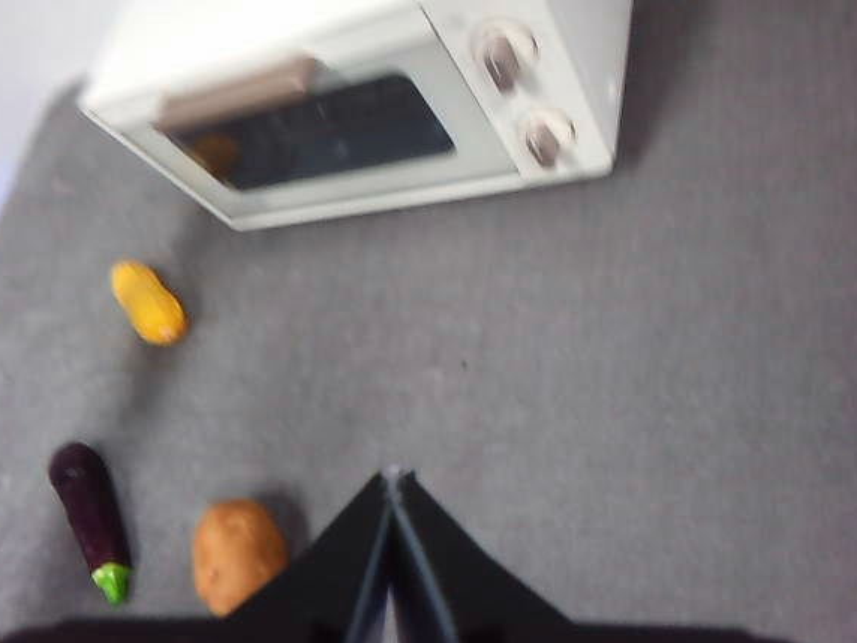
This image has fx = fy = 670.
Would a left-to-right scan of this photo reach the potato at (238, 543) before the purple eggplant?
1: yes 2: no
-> 2: no
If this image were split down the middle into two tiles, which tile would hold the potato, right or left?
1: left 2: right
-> 1: left
